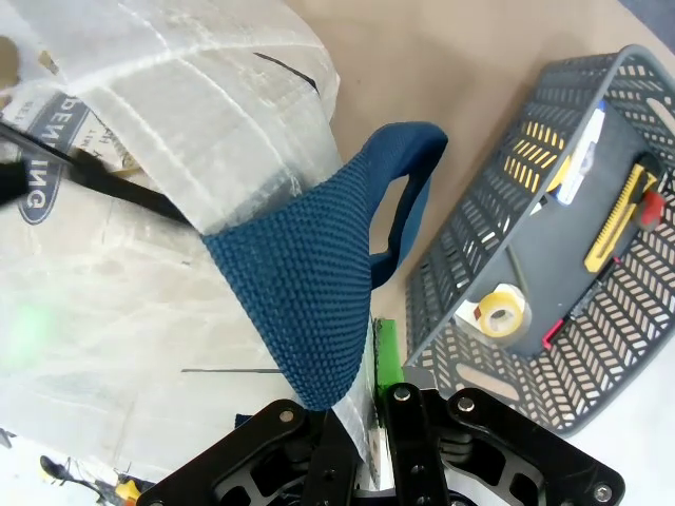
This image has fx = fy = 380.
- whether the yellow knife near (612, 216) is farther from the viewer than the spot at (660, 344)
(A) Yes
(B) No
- (A)
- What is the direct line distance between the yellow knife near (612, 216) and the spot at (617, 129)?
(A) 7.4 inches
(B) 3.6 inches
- (B)
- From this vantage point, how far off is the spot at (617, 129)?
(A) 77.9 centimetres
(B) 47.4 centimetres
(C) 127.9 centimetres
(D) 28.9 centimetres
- (D)
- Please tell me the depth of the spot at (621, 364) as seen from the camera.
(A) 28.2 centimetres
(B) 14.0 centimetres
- (A)
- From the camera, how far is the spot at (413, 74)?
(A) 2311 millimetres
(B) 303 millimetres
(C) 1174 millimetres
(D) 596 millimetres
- (B)
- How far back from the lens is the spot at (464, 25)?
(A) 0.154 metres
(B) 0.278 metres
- (B)
